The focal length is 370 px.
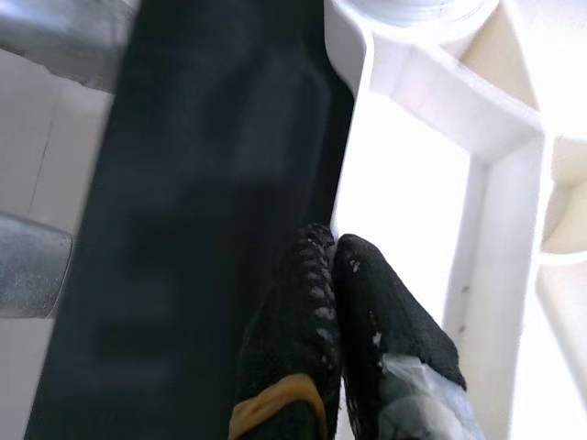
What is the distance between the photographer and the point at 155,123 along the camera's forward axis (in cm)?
17.8

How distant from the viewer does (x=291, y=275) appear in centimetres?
7.1

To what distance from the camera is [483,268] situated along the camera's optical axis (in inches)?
6.77

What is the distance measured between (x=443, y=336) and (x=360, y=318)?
0.56 inches

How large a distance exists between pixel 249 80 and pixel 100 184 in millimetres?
88

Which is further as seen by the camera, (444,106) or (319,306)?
(444,106)

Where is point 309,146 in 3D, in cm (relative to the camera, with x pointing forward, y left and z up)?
(18.6, -0.7, 3.5)

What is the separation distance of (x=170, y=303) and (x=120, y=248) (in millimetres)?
34

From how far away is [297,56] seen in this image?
0.624 feet

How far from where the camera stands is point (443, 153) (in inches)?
7.28

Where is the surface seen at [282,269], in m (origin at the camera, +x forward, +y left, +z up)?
(0.074, 0.003, -0.011)

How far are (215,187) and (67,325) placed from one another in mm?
89

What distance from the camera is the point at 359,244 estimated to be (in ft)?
0.274

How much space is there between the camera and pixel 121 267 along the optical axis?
167mm

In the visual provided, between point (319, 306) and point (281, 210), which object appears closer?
point (319, 306)

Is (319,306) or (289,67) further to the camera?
(289,67)

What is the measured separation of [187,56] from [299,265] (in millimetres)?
155

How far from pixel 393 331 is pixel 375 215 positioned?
11.2 cm

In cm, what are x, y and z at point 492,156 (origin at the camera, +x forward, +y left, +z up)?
(18.3, -9.8, 3.0)

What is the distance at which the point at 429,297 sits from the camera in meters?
0.173

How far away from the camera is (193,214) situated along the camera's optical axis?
174 mm
